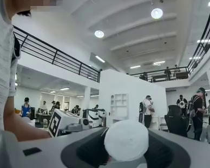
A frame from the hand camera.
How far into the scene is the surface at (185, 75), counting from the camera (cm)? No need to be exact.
Approximately 333 cm.

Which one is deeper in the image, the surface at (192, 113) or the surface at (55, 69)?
The surface at (55, 69).

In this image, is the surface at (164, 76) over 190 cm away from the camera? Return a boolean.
True

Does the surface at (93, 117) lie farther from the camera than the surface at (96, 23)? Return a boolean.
False

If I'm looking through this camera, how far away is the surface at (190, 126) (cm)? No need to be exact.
Approximately 100 cm.

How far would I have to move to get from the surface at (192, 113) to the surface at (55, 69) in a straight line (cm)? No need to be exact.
Approximately 482 cm.

